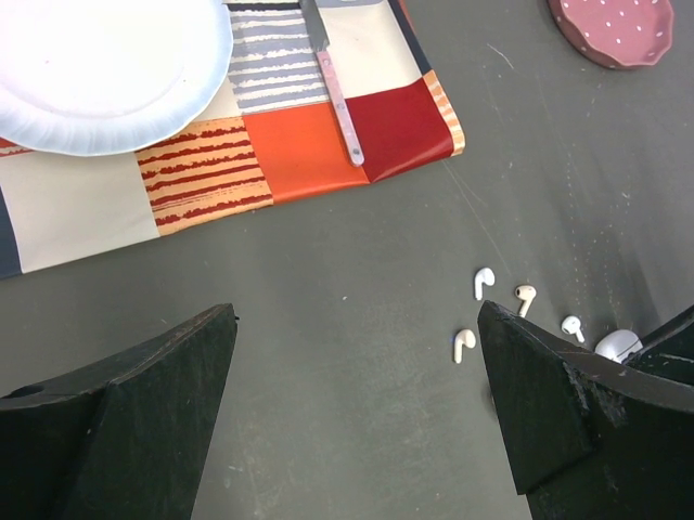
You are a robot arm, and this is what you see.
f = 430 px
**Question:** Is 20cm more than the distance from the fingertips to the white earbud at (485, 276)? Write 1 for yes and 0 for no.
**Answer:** 0

